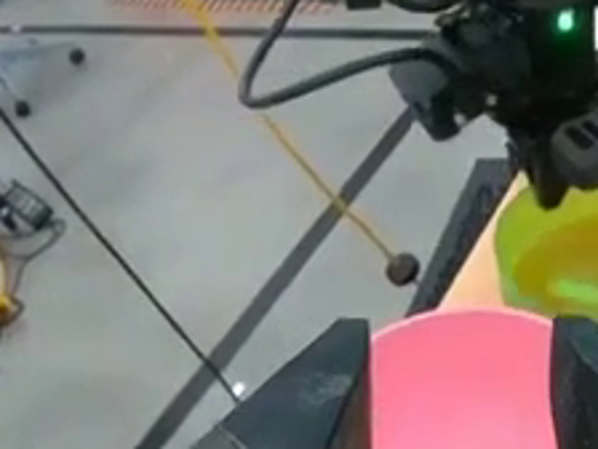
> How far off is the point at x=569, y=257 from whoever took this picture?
0.54 m
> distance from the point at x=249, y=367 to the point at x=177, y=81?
1.60 m
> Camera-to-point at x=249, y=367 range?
2.09 m
